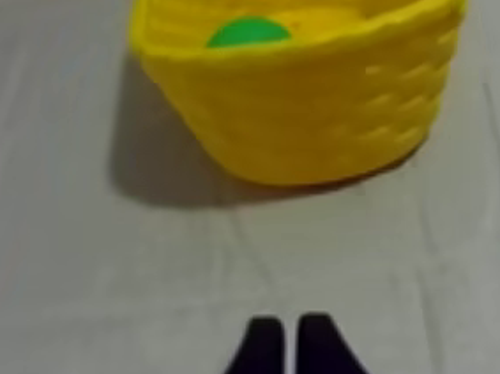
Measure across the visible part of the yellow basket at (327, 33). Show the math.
True size ≈ 17.9 cm
Edges: (131, 33), (456, 33)
Apparent size = 456 − 131 = 325 px
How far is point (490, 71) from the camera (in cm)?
48.0
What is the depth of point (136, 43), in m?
0.36
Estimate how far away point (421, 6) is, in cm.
33.1
